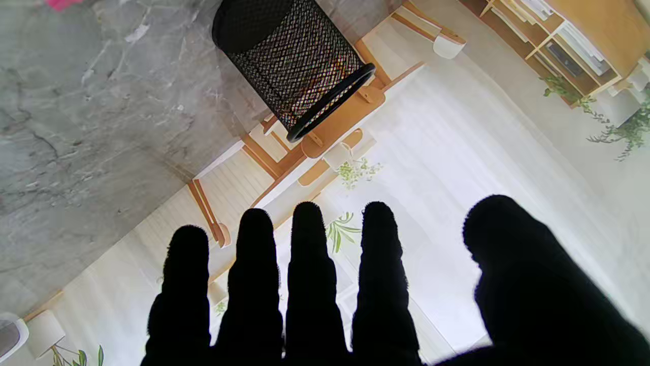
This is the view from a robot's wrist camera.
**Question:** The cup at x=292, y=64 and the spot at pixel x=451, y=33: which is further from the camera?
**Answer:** the spot at pixel x=451, y=33

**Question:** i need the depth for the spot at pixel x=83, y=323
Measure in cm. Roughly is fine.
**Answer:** 51 cm

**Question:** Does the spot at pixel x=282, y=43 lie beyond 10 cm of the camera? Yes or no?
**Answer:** yes

